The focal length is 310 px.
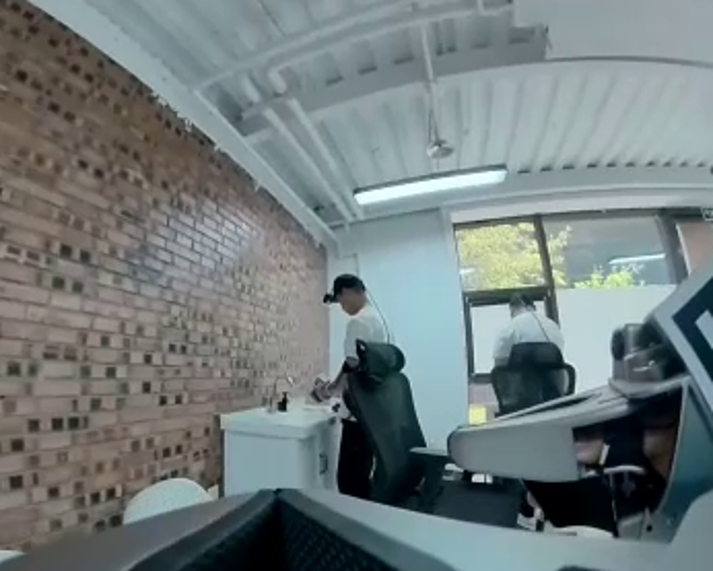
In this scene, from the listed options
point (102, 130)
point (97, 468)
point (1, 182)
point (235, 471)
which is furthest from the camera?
point (235, 471)

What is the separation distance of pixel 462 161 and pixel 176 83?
255.9cm

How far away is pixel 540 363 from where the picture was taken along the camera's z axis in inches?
73.06

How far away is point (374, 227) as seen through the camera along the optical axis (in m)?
3.649

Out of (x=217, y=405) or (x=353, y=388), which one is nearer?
(x=353, y=388)

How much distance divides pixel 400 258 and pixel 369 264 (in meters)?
0.341

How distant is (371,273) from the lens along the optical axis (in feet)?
11.570

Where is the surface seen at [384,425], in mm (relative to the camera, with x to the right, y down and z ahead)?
(142, 603, 1304)

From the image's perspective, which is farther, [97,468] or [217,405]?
[217,405]

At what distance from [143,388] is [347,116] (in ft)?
7.664

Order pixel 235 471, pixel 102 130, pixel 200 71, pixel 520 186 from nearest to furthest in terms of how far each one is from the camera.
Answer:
pixel 102 130 → pixel 235 471 → pixel 200 71 → pixel 520 186

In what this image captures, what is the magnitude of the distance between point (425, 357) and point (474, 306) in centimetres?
79.8

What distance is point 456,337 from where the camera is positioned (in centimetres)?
317.8

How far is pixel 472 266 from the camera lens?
139.36 inches

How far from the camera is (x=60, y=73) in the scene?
2.534 ft

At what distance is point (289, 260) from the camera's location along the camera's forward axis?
8.728ft

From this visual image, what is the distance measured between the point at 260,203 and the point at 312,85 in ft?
3.032

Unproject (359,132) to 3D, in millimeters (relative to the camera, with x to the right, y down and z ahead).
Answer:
(66, -1263, 2554)

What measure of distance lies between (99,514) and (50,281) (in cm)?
90.4

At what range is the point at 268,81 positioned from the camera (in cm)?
175.8

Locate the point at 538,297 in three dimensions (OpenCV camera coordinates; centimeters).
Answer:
(194.4, 9.4, 328.9)

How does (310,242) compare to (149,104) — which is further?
(310,242)

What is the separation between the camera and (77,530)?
59.5 cm
